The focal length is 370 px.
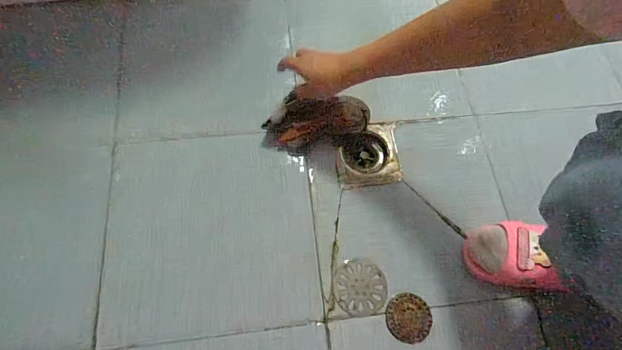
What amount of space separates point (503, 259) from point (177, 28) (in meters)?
0.712

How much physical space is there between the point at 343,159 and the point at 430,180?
14.6cm

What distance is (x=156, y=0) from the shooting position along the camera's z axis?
0.697 m

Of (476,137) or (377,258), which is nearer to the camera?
(377,258)

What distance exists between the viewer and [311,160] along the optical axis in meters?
0.594

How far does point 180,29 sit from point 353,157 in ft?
1.460

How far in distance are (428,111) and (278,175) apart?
0.938 ft

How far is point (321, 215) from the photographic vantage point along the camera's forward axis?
22.63 inches

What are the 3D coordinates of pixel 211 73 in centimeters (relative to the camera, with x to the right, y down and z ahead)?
(-21.8, -22.2, 80.9)

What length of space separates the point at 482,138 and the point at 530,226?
17.7cm

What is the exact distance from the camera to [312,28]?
31.42 inches

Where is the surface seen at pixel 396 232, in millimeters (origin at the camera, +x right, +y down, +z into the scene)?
(131, 88, 563)

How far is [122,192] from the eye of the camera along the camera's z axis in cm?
57.4

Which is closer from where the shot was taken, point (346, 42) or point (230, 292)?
point (230, 292)

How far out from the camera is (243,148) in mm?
606

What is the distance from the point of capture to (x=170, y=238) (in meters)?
0.564

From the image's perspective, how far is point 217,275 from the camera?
1.786ft

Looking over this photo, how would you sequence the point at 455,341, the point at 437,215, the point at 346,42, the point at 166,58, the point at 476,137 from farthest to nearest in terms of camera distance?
1. the point at 346,42
2. the point at 166,58
3. the point at 476,137
4. the point at 437,215
5. the point at 455,341

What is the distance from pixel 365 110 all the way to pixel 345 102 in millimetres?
35

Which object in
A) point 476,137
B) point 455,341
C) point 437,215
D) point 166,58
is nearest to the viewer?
point 455,341

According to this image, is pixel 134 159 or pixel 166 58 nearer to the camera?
pixel 134 159

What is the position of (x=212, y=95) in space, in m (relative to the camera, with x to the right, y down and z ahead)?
(-0.221, -0.179, 0.829)

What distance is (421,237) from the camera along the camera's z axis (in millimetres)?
559
